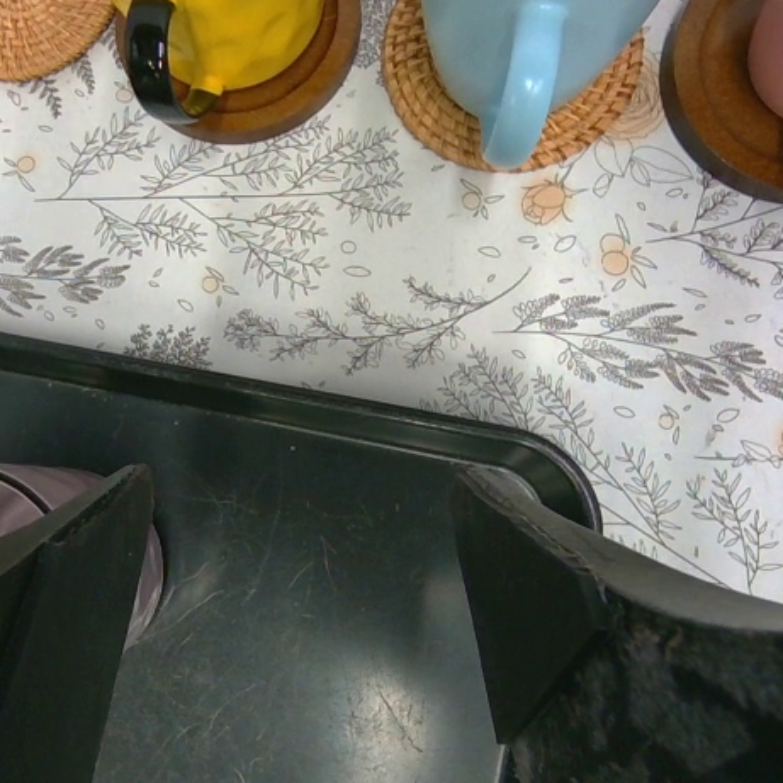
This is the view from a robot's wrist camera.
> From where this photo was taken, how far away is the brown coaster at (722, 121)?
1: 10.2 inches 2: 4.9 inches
1
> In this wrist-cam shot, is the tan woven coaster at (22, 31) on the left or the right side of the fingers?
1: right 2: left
2
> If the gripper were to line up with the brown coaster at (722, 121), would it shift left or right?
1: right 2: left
1
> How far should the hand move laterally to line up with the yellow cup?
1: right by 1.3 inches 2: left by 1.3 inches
2
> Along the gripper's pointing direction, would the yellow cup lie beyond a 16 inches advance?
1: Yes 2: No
2
